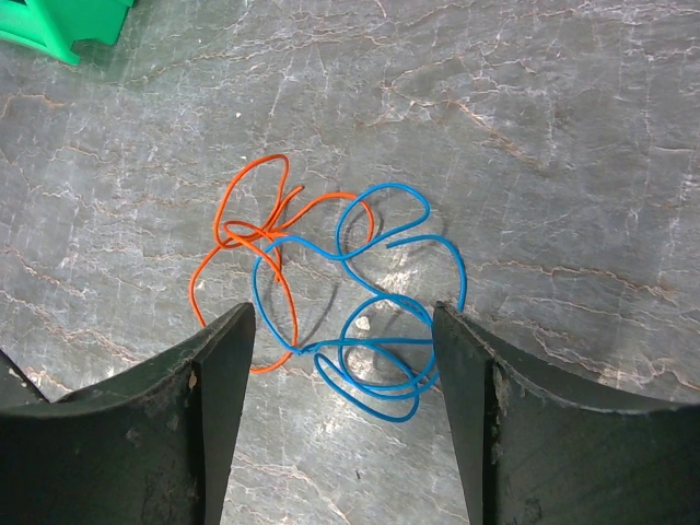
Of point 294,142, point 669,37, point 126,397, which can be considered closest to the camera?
point 126,397

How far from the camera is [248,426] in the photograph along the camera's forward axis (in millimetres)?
210

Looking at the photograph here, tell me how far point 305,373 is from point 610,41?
18.5cm

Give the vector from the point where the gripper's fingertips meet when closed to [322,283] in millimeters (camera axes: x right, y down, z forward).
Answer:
(-10, -9, 52)

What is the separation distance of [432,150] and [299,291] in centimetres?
8.9

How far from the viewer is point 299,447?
19.7 cm

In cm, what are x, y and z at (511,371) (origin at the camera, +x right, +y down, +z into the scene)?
(3.3, 2.2, 8.7)

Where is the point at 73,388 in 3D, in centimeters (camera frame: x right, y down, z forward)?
(-17.6, 8.0, 27.1)

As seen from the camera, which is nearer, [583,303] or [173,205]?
[583,303]

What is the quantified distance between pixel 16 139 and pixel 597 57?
1.297 feet

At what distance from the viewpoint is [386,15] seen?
20.3 centimetres

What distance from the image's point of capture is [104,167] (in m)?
0.28

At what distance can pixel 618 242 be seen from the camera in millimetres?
152

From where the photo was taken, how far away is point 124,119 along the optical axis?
0.28 meters

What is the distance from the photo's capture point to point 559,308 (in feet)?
0.52

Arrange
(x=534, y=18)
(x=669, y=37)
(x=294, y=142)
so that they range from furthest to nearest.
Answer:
(x=294, y=142), (x=534, y=18), (x=669, y=37)

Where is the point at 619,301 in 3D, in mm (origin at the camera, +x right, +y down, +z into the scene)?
(96, 13, 150)

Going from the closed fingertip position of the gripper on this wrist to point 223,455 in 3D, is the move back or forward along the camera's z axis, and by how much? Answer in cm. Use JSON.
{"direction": "back", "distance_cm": 3.8}

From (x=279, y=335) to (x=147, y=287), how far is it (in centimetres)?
10.1

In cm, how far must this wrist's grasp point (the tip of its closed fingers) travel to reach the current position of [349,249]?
5.4

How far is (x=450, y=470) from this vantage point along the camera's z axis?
16.8 centimetres

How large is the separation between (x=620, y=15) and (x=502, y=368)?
152 millimetres

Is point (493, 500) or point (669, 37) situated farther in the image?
point (669, 37)

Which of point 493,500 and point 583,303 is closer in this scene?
point 493,500

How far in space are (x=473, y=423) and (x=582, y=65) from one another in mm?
143

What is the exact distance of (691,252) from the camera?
0.14m

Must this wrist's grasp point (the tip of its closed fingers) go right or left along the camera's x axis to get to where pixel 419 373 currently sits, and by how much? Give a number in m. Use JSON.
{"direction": "right", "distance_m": 0.032}
